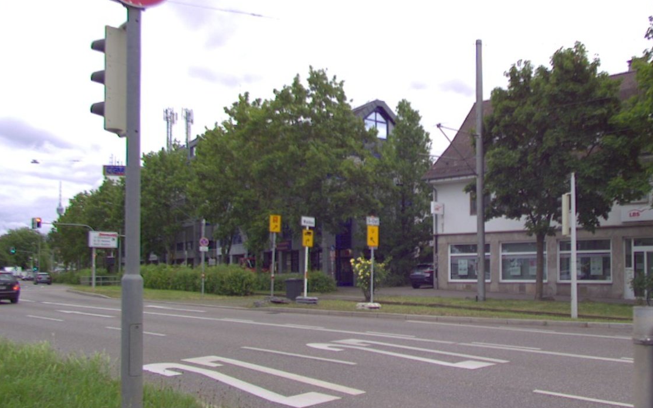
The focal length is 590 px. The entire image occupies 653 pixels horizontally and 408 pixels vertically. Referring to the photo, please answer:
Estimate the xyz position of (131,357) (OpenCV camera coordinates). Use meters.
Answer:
(-3.26, 2.54, 10.33)

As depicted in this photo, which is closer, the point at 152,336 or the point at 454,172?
the point at 152,336

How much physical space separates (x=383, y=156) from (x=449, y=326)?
23.6m

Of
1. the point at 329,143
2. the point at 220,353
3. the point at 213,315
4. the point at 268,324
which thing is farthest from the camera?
the point at 329,143

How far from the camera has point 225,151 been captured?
147ft

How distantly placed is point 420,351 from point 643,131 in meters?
15.8

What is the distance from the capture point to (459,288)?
32062 millimetres

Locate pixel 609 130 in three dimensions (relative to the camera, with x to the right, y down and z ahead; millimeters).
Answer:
(10376, -2689, 20594)

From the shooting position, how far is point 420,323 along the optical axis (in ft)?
52.4

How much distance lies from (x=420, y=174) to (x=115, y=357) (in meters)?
32.3

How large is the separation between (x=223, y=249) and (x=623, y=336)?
42.2 m

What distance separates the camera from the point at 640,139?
68.5 ft

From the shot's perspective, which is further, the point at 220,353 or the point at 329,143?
the point at 329,143

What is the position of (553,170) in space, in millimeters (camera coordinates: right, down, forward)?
(8084, -1198, 20174)

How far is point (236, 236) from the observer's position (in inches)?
2138

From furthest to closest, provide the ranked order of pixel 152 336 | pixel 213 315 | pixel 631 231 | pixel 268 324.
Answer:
pixel 631 231, pixel 213 315, pixel 268 324, pixel 152 336

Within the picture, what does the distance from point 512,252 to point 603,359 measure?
2217cm

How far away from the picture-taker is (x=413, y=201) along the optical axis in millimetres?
39844

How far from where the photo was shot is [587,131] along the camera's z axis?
1998cm

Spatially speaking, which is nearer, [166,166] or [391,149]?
[391,149]

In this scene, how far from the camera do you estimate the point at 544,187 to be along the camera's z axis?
68.9 feet

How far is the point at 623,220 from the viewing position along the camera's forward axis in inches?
1016

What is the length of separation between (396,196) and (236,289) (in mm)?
15757
